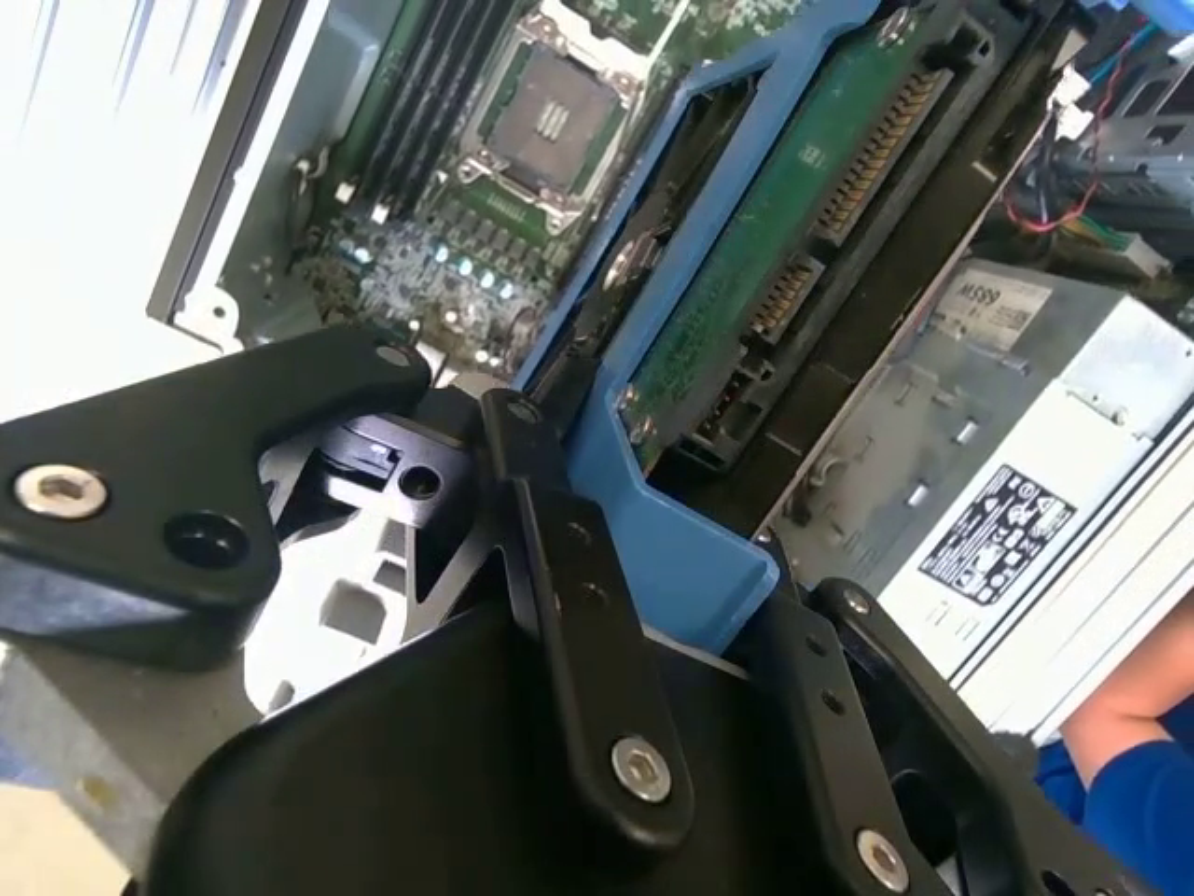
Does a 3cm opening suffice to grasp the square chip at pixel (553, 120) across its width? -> No.
